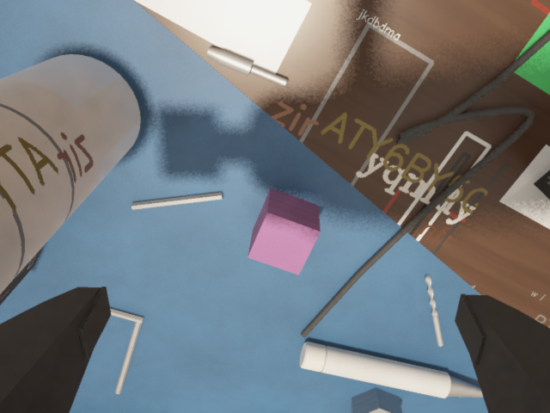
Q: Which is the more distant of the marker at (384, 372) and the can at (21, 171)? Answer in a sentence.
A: Between the can at (21, 171) and the marker at (384, 372), the one that lies farther from the camera is the marker.
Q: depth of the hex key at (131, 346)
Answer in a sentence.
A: From where the picture was taken, the hex key at (131, 346) is about 12.0 inches away.
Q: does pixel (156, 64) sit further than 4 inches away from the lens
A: Yes
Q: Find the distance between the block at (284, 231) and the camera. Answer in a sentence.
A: By my estimate, the block at (284, 231) is 9.3 inches from the camera.
